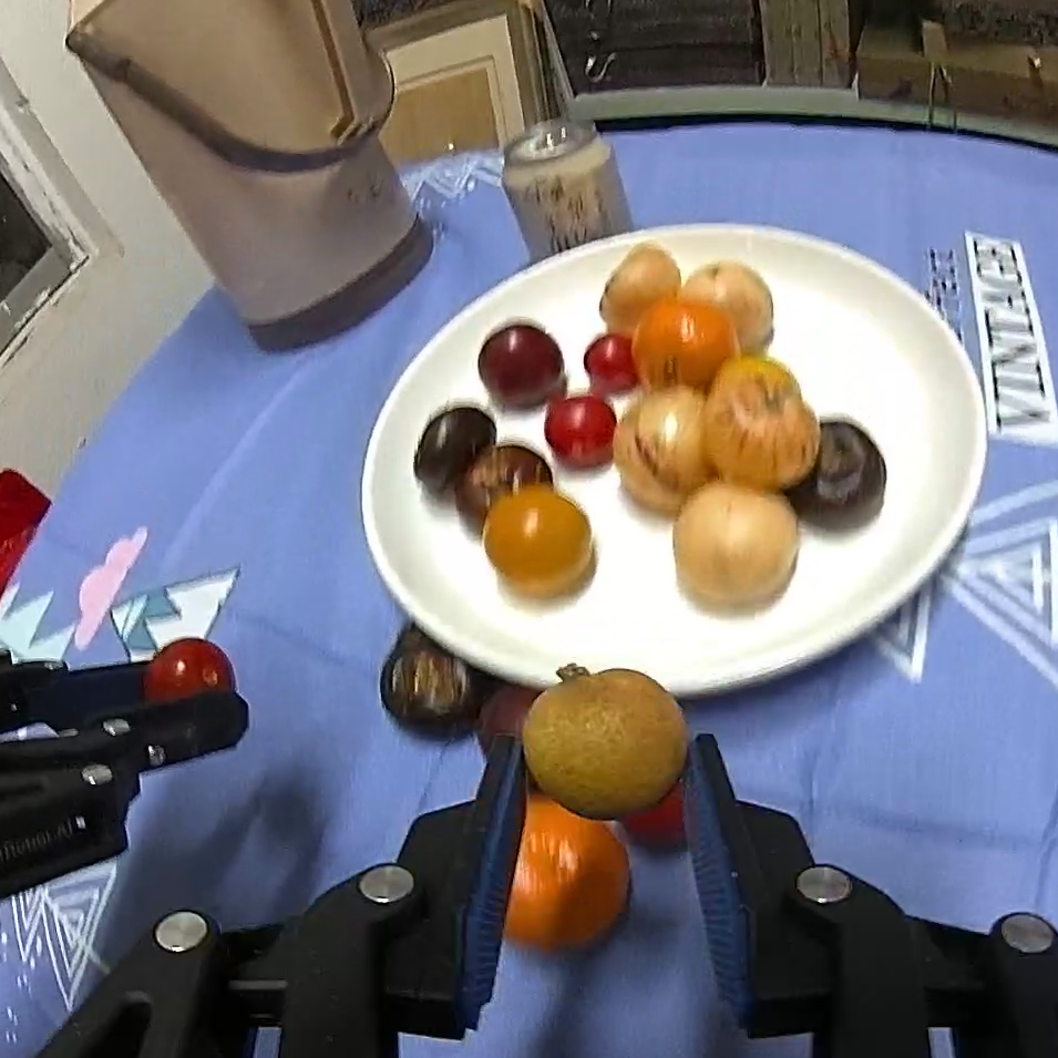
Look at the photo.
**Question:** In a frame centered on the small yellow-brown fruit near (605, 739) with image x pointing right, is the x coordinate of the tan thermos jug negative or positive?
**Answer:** negative

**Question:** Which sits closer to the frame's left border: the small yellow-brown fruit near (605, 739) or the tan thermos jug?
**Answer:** the tan thermos jug

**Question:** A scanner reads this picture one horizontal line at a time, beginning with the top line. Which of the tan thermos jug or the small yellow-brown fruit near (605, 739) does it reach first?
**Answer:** the tan thermos jug

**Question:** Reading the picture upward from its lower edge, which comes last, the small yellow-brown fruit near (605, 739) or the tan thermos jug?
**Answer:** the tan thermos jug

